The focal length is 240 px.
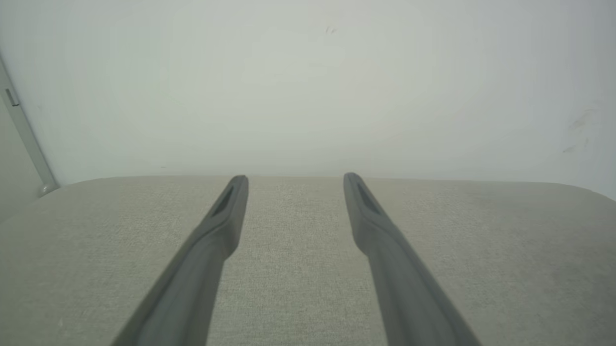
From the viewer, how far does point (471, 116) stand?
59.6cm

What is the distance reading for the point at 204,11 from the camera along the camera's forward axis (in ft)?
1.466

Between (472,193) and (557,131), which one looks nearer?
(472,193)

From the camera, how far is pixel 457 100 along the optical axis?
1.877ft

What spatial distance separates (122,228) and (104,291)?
0.313 feet

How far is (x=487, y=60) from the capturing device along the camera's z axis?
0.532 m

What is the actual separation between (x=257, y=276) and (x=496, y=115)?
2.240 feet

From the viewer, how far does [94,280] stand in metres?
0.235

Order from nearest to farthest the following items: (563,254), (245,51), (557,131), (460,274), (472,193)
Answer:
1. (460,274)
2. (563,254)
3. (472,193)
4. (245,51)
5. (557,131)

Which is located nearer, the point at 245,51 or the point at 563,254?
the point at 563,254

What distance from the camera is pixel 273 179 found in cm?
44.1

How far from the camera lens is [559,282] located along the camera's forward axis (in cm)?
26.4

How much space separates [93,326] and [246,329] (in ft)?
0.425

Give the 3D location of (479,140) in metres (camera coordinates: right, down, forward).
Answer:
(0.452, -0.087, 0.630)

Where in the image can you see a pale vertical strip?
(22, 127)

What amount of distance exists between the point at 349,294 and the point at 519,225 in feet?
0.979

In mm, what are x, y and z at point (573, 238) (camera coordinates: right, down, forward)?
(382, 95, 334)

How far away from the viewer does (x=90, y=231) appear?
296 mm
